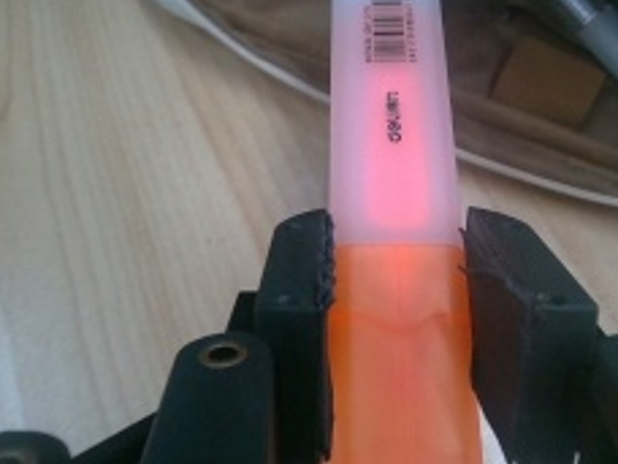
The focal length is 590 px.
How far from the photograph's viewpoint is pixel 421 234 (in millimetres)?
89

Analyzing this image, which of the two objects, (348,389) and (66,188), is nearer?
(348,389)

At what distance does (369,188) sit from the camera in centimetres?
9.5

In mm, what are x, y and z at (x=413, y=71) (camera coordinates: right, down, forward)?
(20, -30, 110)

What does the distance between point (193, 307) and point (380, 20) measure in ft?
0.28

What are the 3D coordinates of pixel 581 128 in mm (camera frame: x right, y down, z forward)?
(77, -29, 162)

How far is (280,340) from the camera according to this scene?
71mm

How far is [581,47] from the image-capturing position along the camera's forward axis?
0.17 meters

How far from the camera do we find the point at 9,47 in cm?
19.6

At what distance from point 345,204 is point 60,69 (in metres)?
0.14

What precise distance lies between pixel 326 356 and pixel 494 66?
0.429ft

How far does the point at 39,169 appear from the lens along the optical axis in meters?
0.18

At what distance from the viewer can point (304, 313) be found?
7.0 cm

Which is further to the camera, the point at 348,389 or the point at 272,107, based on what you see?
the point at 272,107

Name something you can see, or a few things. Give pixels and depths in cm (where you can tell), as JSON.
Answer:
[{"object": "pink highlighter", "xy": [388, 104], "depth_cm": 10.4}, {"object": "small brown block", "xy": [543, 77], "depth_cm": 16.4}, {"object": "clear pen", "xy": [597, 39]}]

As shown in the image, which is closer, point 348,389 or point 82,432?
point 348,389

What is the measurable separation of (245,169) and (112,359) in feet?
0.20

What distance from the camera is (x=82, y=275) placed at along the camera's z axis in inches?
6.32
